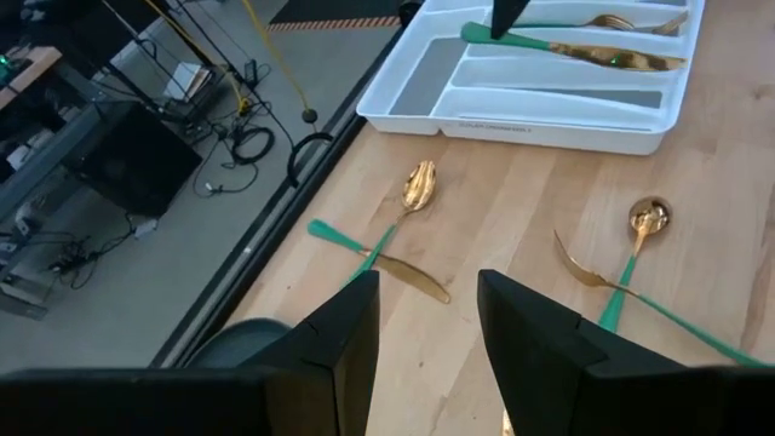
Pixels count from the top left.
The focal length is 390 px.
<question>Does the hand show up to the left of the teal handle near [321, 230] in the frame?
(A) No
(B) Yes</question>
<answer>(A)</answer>
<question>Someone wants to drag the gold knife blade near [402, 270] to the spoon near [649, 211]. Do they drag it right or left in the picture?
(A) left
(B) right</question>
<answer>(B)</answer>
